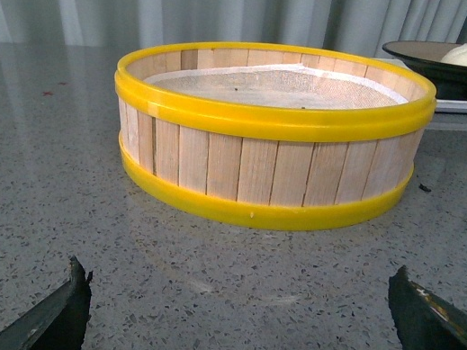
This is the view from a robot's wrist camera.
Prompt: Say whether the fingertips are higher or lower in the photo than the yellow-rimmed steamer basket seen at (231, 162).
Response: lower

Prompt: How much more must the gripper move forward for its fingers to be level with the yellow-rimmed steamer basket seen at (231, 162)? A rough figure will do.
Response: 4 in

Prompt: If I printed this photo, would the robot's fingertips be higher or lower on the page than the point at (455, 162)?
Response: lower

